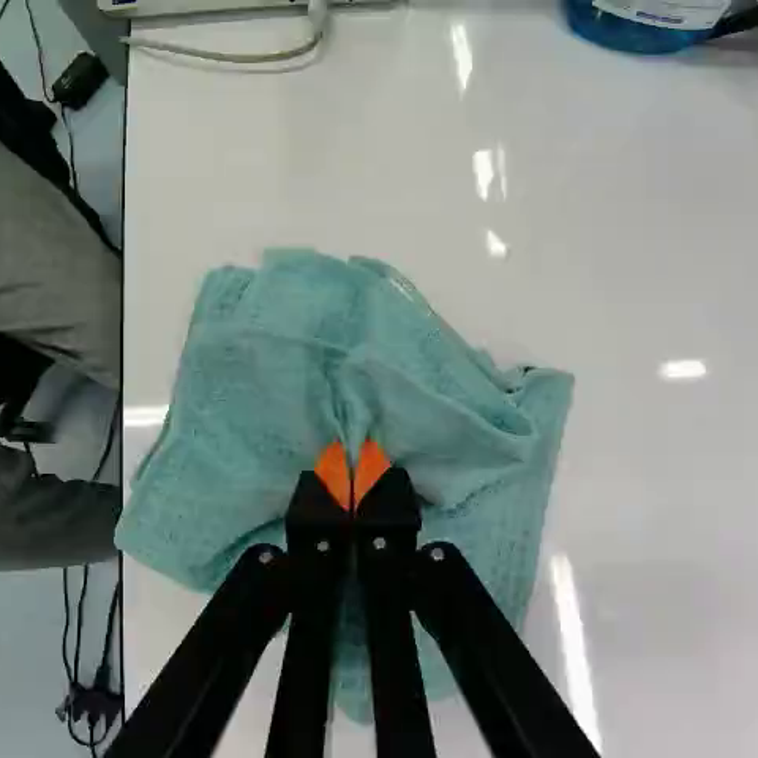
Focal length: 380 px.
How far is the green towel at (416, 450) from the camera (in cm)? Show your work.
Real size ≈ 18.9 cm
Opposite edges: (173, 401), (550, 478)
Apparent size = √((550 - 173)² + (478 - 401)²) = 385 px
Depth = focal length × real size / apparent size = 380 × 18.9 / 385 = 18.7 cm
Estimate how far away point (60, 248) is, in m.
0.440
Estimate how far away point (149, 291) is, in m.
0.228
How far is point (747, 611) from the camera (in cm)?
19.5
